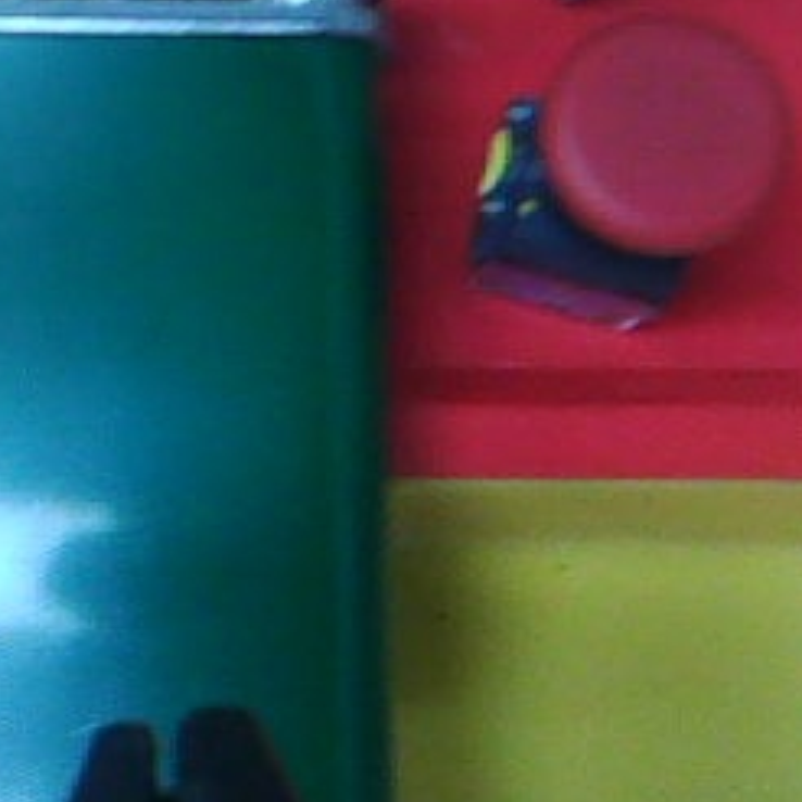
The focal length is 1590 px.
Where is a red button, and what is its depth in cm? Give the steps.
Position in the image: (666, 128)
Edge pixels: (542, 136), (787, 136)
Size in the image = 787 − 542 = 245 px
Physical size ≈ 3.7 cm
Distance = focal length × physical size / size in the image = 1590 × 3.7 / 245 = 24.0 cm
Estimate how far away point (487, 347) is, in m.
0.321
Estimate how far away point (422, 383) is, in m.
0.308
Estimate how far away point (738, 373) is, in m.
0.317
